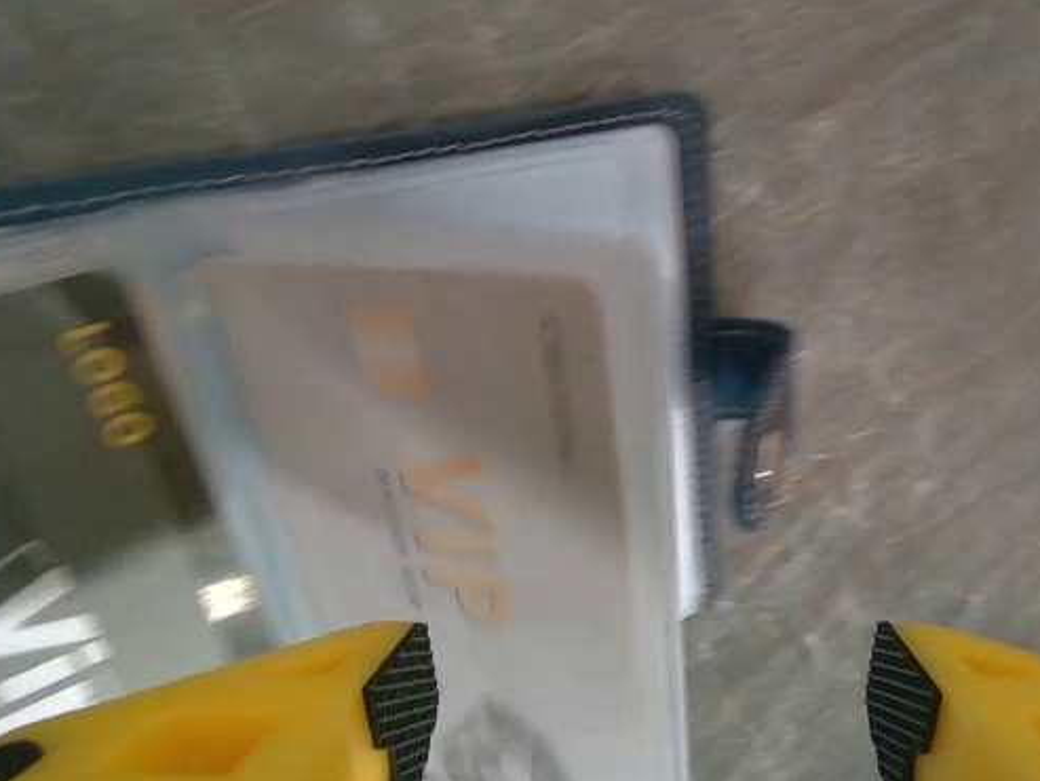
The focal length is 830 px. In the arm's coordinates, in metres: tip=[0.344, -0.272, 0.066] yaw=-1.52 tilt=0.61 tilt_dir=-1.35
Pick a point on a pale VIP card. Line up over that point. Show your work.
Pale VIP card: at (429, 478)
Going straight down, the gripper lands at: (462, 469)
Gap right in the image: about -0.014 m
Gap up in the image: about 0.016 m
Image right, in the arm's axes = (cos(yaw), sin(yaw)) = (cos(-1.52), sin(-1.52)) = (0.051, -0.999)
Image up, in the arm's axes = (-sin(yaw), cos(yaw)) = (0.999, 0.051)
Move = gap right * image right + gap up * image up = -0.014 * (0.051, -0.999) + 0.016 * (0.999, 0.051) = (0.015, 0.015) m
Goal = tip + move = (0.344, -0.272) + (0.015, 0.015) = (0.359, -0.257) m
Distance to move = sqrt(0.015^2 + 0.015^2) = 0.021 m
Already lined up (within 0.02 m)? 0.021 >= 0.02, so no
